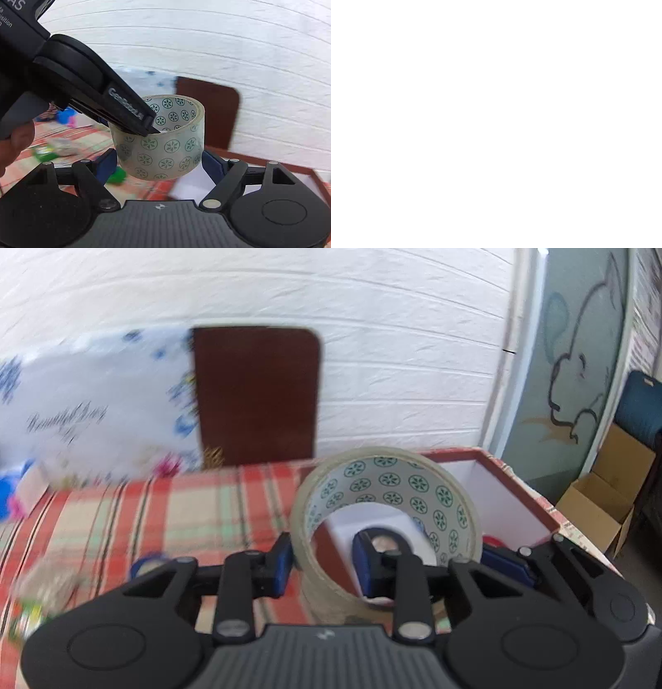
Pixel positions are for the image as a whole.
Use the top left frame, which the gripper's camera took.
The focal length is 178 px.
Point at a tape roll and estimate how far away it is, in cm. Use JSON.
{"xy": [160, 147], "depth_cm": 11.0}
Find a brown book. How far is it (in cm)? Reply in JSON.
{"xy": [213, 109], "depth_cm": 53.7}
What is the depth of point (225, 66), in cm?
53.0
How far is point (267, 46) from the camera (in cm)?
47.2
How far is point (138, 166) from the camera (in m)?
0.117
